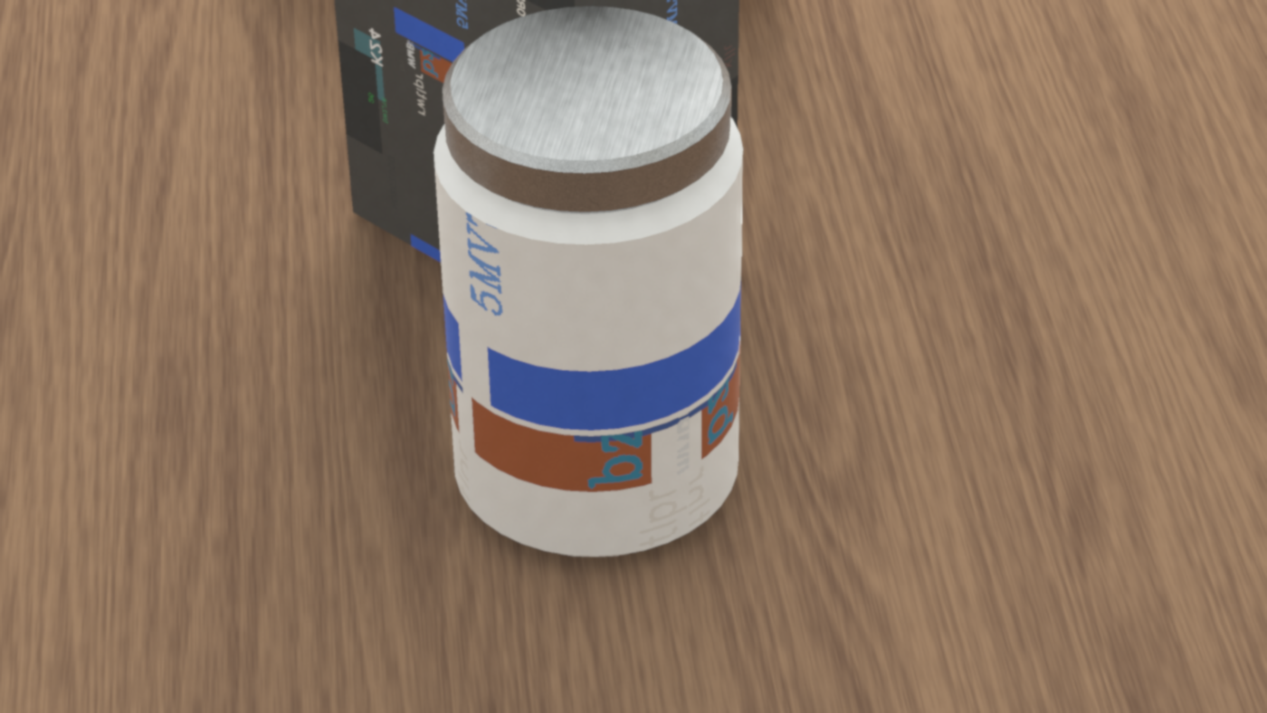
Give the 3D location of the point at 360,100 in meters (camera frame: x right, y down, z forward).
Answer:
(-0.076, -0.071, 0.844)

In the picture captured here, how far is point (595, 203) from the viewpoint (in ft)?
2.263

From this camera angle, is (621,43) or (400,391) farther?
(400,391)

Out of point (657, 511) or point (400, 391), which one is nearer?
point (657, 511)

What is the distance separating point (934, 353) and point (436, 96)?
15.1 cm

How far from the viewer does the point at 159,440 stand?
0.800 meters

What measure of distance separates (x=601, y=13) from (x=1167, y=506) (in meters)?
0.193

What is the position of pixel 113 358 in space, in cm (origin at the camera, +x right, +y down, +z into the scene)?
(-14.1, 0.1, 82.7)

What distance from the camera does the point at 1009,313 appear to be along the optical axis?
83.7 cm

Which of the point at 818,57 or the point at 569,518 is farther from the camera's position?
the point at 818,57

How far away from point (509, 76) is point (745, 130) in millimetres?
205

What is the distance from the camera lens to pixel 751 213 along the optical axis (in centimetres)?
87.4

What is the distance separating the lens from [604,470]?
73.7cm

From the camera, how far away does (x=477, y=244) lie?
70.7 centimetres

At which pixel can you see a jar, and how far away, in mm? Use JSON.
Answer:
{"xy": [591, 279], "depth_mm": 700}

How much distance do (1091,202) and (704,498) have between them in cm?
18.2

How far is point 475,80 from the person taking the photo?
2.327 feet

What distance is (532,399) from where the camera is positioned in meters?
0.727
